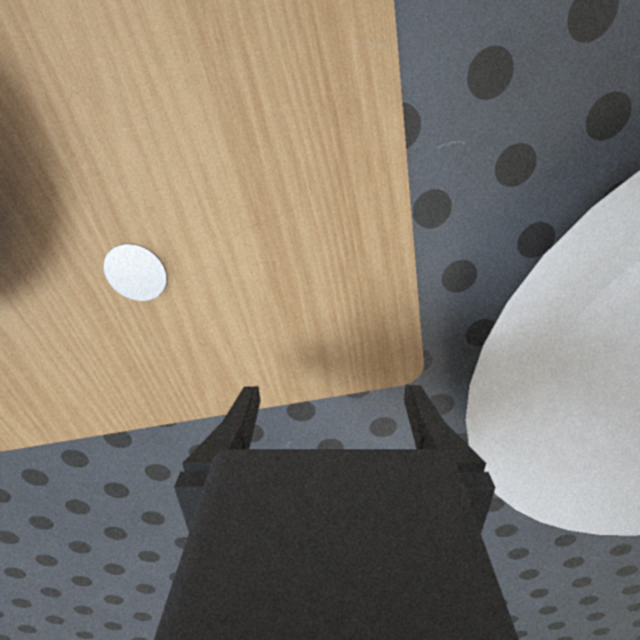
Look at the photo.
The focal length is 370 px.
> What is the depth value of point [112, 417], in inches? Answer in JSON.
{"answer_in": 7.7}
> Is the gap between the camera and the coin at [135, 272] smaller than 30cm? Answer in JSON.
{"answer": true}
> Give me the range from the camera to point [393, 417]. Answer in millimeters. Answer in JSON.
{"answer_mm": 200}
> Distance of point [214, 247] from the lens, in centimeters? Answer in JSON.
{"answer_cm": 15.1}
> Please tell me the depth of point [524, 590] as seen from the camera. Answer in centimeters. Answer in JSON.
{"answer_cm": 29.3}
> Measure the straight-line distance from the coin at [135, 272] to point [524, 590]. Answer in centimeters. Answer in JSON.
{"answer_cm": 35.8}
